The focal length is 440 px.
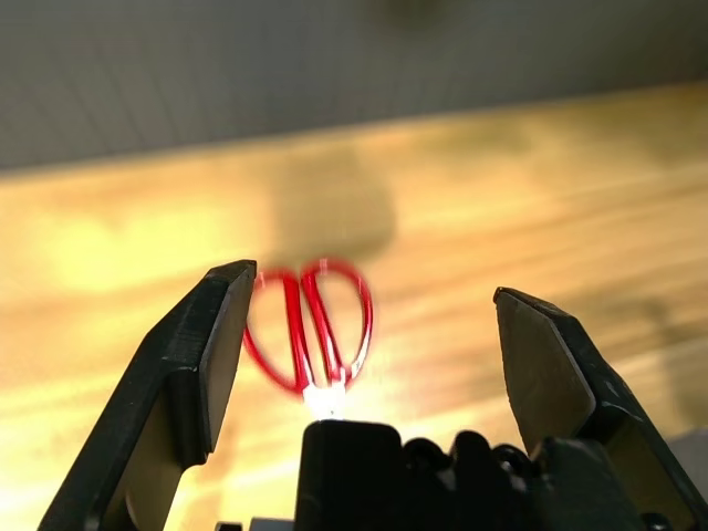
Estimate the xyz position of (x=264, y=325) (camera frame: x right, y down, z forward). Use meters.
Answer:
(-0.057, 0.038, 0.289)

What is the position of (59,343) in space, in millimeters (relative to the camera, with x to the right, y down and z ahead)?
(-190, 49, 283)

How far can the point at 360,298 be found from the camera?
298 millimetres

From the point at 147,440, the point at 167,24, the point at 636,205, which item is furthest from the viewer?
the point at 636,205

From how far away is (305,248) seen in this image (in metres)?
0.32

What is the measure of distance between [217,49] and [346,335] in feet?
0.65

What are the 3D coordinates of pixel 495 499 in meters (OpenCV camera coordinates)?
(0.019, 0.030, 0.056)

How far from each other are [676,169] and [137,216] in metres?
0.42

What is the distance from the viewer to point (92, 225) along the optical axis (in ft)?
1.05

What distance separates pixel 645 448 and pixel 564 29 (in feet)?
1.18

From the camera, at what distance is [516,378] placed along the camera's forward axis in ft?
0.37

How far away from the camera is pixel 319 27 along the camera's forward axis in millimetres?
275

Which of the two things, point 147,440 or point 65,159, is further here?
point 65,159

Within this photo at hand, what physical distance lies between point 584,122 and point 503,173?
0.316 feet

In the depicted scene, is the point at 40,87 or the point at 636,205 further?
the point at 636,205

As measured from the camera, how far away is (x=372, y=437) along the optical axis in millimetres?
62

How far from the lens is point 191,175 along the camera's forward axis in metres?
0.34

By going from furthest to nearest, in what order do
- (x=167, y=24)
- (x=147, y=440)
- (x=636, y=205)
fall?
(x=636, y=205) > (x=167, y=24) > (x=147, y=440)

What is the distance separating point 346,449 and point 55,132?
0.32m

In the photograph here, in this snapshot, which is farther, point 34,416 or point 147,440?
point 34,416

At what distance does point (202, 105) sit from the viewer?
30.1 cm

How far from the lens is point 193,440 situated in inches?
3.39

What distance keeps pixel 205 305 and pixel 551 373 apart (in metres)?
0.08
